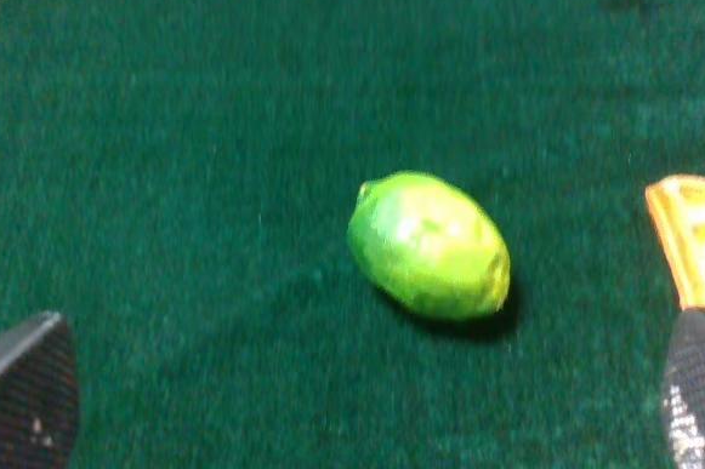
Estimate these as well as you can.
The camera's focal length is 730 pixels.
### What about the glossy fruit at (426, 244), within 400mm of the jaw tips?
Yes

